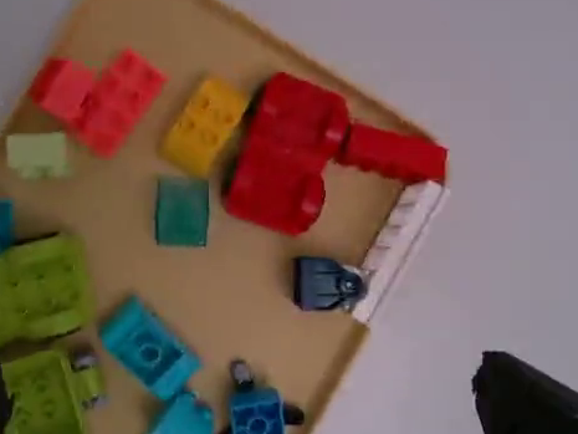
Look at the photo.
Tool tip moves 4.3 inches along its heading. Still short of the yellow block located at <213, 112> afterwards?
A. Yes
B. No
A

